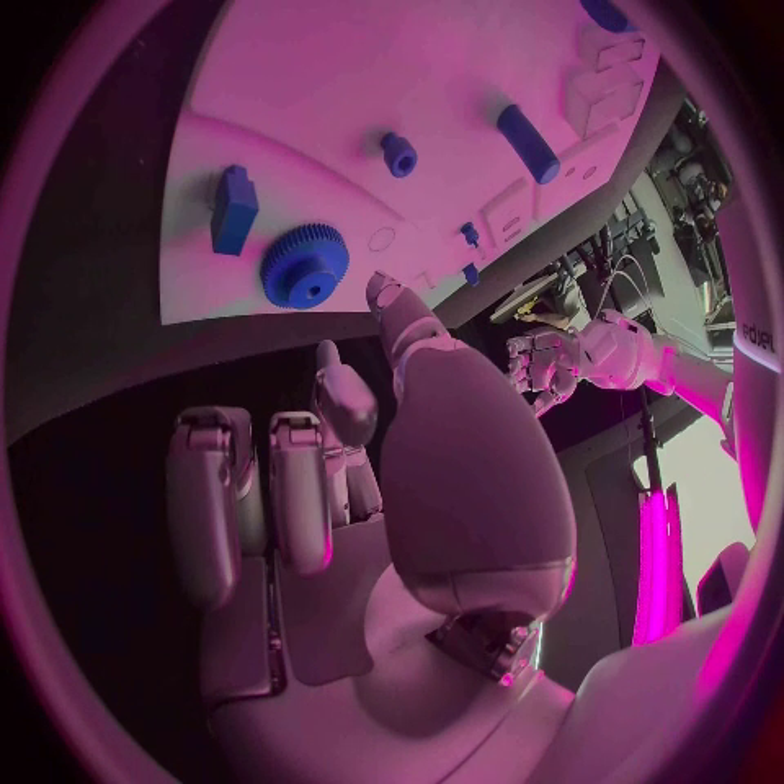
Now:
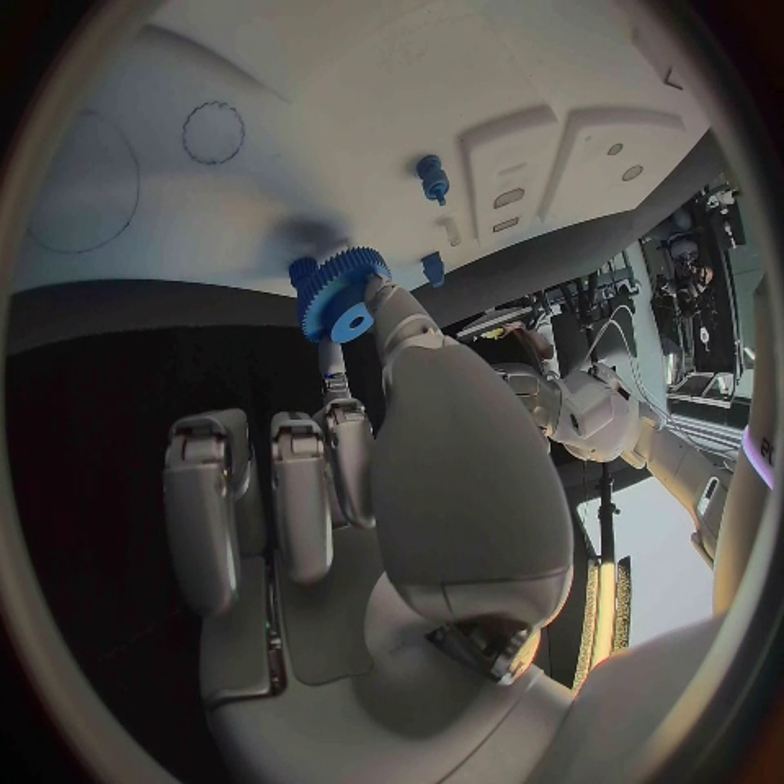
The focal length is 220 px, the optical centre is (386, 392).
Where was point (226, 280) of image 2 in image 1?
[356, 307]
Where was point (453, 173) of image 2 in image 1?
[479, 227]
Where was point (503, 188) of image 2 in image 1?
[507, 221]
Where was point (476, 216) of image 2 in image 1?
[493, 238]
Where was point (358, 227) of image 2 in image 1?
[430, 264]
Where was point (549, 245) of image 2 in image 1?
[550, 229]
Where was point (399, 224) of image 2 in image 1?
[451, 256]
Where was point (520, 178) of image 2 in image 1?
[515, 213]
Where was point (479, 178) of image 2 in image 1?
[493, 223]
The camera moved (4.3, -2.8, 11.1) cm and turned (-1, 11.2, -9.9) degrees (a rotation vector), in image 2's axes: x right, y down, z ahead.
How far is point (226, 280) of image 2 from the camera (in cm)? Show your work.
Match in image 1: (356, 307)
Lens distortion: too large to triangulate
Estimated depth ≈ 11.9 cm
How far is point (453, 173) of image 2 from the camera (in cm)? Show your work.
Match in image 1: (479, 227)
Lens distortion: too large to triangulate
Estimated depth ≈ 10.2 cm
